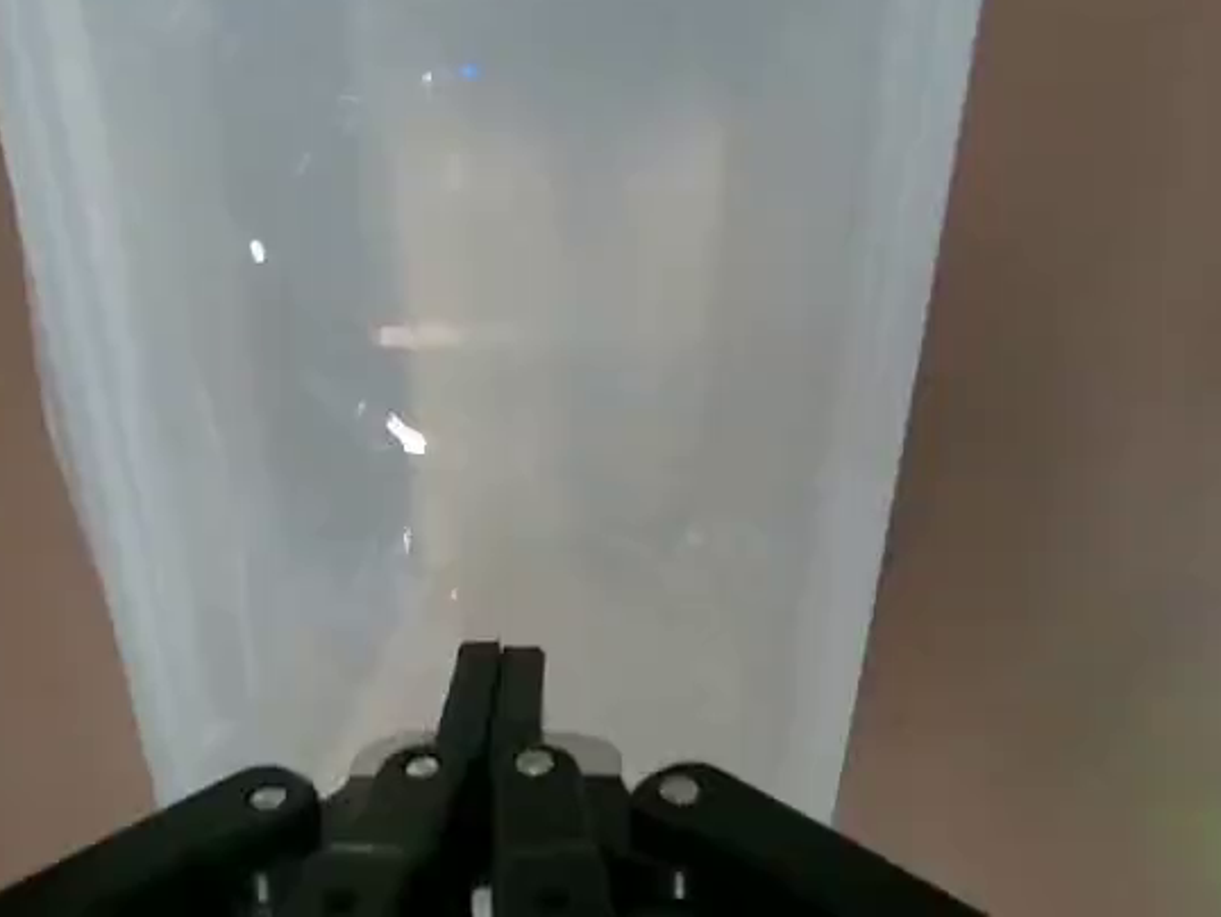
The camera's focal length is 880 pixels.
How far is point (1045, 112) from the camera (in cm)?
25.8
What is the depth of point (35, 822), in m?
0.355
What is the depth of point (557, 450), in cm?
27.1
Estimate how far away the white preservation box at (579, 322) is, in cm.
26.2
